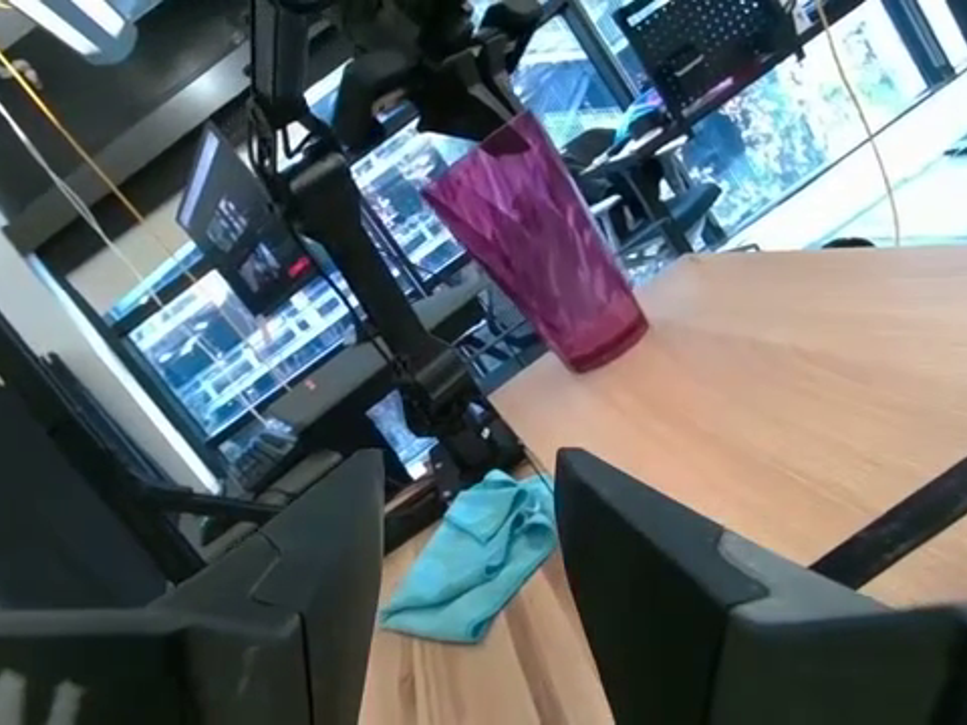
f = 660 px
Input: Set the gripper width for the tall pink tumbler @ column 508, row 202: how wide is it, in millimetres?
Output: Approx. 73 mm.
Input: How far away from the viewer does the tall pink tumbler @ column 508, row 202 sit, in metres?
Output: Approx. 0.42 m.
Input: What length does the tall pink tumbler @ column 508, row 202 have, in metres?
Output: Approx. 0.16 m.
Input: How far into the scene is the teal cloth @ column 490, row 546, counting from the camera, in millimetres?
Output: Approx. 615 mm.
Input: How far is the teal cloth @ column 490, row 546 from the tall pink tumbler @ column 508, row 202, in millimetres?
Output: Approx. 338 mm.
